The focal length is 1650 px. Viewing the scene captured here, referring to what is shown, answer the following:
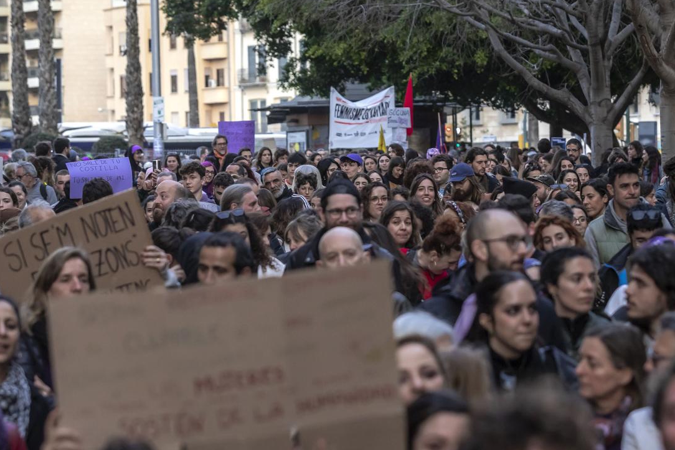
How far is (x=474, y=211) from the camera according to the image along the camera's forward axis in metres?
12.5

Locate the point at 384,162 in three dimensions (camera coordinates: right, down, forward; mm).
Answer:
(602, -796, 21145)

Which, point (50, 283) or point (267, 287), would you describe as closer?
point (267, 287)

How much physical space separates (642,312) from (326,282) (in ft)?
8.15

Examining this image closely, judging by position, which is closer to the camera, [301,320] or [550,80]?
[301,320]

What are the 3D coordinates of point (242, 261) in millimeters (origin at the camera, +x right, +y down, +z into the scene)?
(-426, 162, 7411)

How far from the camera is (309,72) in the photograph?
4120 centimetres

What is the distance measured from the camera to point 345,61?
127 ft

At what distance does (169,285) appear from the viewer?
8248 millimetres

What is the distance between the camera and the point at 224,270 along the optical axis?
24.1ft

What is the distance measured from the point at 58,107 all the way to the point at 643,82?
626 inches

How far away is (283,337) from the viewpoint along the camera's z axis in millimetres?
4013

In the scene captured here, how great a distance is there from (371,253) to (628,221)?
2.46 meters

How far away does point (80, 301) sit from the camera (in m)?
3.95

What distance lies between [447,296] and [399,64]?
31366mm

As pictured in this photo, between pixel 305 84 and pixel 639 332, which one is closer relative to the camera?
pixel 639 332

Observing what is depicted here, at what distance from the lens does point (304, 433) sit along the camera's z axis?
402 cm

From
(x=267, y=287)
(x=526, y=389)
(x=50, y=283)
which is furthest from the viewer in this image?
(x=50, y=283)

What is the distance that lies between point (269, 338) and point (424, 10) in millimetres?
27086

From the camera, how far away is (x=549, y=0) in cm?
2585

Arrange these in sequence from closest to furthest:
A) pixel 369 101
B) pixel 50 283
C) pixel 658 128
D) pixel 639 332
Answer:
pixel 639 332 < pixel 50 283 < pixel 369 101 < pixel 658 128

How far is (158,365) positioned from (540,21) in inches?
862

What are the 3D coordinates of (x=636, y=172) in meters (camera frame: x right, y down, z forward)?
(2.03, -0.36, 11.18)
